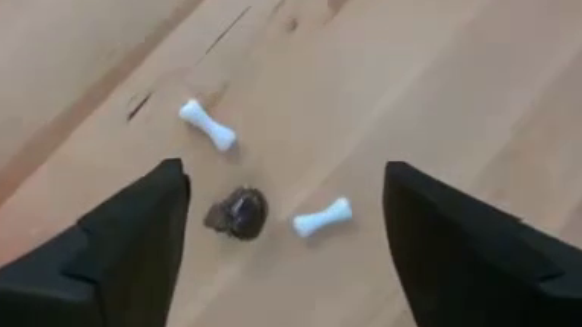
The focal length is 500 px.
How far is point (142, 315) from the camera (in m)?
0.073
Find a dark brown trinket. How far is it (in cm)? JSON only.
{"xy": [239, 213], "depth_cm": 19.4}
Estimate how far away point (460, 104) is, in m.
0.213
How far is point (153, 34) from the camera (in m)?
0.204
